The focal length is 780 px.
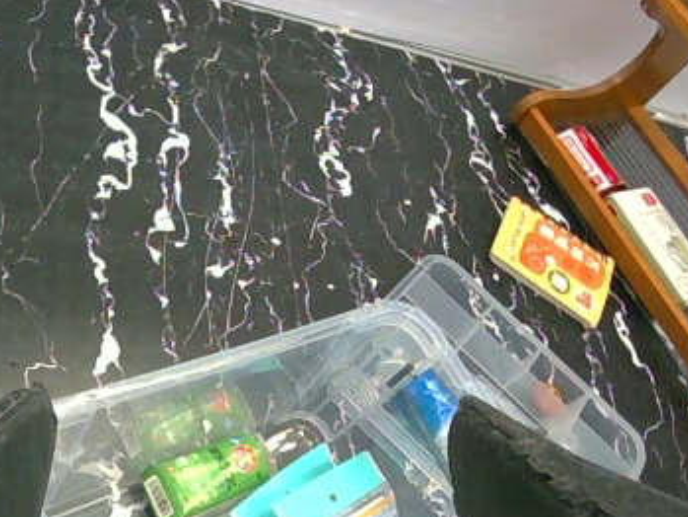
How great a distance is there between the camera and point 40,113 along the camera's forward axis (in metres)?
0.50

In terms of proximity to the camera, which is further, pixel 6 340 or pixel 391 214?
pixel 391 214

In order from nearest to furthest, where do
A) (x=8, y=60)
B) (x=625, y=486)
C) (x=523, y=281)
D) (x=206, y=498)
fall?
(x=625, y=486)
(x=206, y=498)
(x=8, y=60)
(x=523, y=281)

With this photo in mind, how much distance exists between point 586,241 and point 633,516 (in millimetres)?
641

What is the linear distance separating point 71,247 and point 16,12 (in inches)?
8.17

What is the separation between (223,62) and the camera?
621mm

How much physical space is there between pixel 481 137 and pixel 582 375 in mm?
242

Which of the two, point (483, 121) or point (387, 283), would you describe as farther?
point (483, 121)

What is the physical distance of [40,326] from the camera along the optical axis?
16.26 inches

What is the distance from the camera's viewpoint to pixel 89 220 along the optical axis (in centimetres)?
47.0

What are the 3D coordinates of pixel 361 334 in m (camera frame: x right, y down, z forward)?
(0.008, 0.037, 0.373)

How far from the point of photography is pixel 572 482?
100mm

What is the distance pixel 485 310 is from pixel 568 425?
95 millimetres

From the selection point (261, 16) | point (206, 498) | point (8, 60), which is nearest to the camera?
point (206, 498)

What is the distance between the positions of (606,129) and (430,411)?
1.380 ft

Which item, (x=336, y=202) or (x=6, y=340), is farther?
(x=336, y=202)

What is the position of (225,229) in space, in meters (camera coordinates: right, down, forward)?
(-0.080, -0.019, 0.519)

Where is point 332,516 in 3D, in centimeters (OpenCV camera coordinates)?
(-0.6, 12.7, 37.5)

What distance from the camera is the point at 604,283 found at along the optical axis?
2.175 feet

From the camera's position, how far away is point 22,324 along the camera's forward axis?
40.9cm

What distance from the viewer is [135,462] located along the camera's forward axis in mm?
360

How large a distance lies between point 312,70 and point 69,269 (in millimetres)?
310

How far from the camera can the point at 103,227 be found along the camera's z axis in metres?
0.47
